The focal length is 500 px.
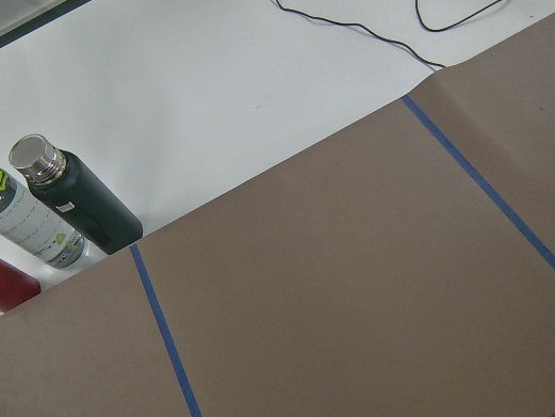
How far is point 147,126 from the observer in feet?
2.849

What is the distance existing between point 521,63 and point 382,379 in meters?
0.440

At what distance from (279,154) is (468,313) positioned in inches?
15.32

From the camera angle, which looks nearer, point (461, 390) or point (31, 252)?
point (461, 390)

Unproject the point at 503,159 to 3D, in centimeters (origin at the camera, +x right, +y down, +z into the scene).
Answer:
(26.4, -5.7, 57.9)

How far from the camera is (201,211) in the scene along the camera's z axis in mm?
635

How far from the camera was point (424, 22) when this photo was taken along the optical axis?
85.6cm

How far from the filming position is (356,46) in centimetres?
86.2

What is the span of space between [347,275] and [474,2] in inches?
22.98

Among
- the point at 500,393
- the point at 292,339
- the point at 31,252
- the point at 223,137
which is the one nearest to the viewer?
the point at 500,393

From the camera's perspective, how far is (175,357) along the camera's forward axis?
21.58 inches

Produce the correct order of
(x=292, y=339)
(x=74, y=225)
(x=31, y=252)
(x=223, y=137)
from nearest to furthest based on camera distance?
(x=292, y=339) → (x=74, y=225) → (x=31, y=252) → (x=223, y=137)

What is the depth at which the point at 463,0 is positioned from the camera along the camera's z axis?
2.833 ft

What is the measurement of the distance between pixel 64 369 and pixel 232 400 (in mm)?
209

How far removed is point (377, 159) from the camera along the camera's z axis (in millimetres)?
616

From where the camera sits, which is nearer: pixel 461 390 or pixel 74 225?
pixel 461 390

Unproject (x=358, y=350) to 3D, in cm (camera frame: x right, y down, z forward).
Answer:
(8.4, 14.7, 50.8)

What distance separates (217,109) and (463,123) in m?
0.414

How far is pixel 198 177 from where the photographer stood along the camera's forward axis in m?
0.792

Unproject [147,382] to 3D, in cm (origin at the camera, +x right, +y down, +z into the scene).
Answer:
(-14.3, 19.1, 54.0)

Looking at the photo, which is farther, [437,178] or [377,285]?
[437,178]

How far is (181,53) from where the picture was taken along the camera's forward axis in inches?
37.12

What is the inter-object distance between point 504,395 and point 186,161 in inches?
22.26
